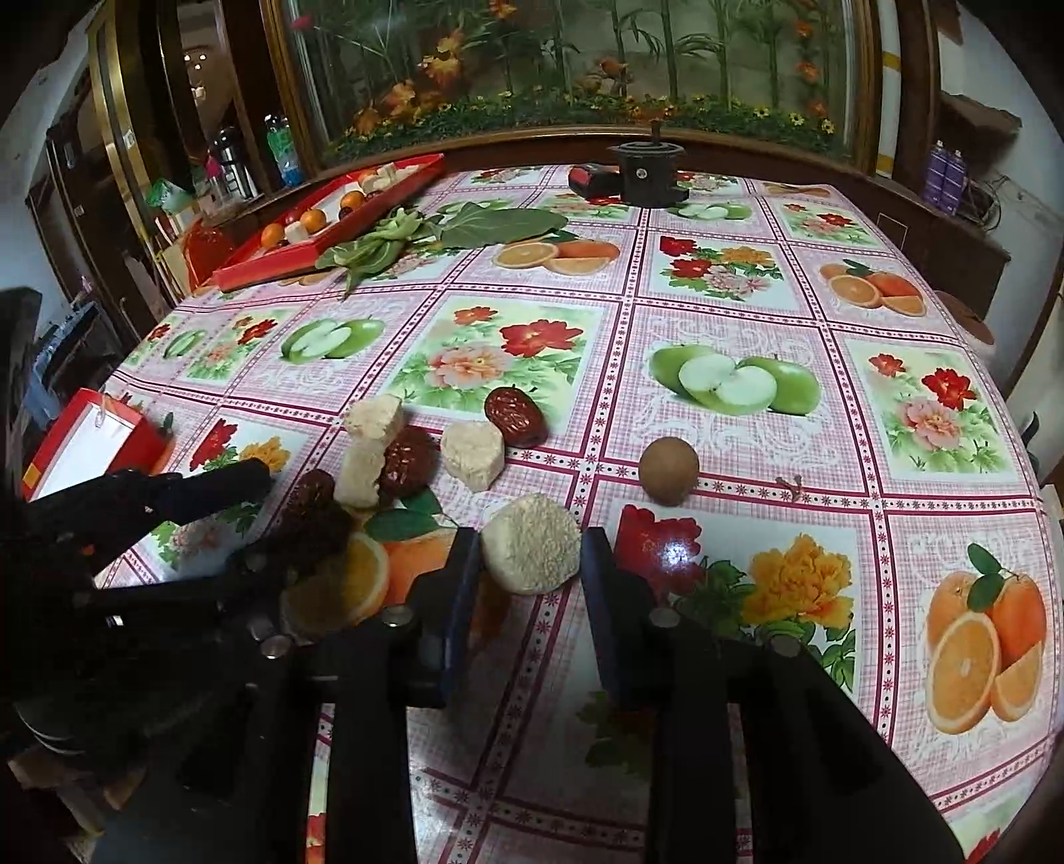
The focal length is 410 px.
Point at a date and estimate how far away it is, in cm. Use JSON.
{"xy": [511, 409], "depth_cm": 13.5}
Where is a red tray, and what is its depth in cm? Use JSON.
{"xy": [249, 265], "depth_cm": 29.0}
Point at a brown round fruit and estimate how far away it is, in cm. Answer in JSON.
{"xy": [670, 460], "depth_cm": 11.0}
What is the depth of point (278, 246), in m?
0.359
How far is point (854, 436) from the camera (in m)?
0.119
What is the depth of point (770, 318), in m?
0.172
